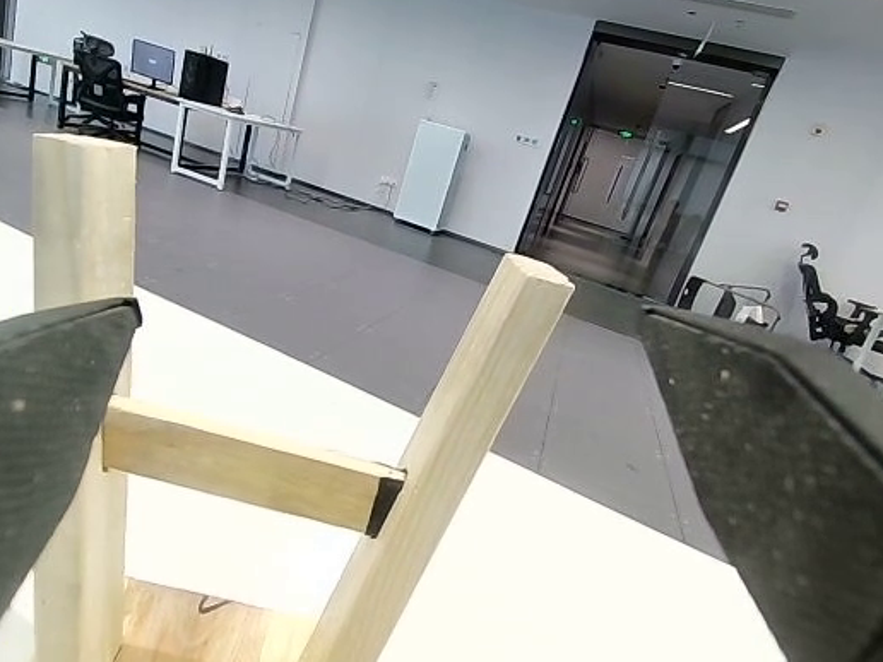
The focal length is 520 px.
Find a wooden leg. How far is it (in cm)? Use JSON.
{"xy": [522, 303], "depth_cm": 17.2}
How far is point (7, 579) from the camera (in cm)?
6.3
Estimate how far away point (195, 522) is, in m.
0.32
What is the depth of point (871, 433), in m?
0.05
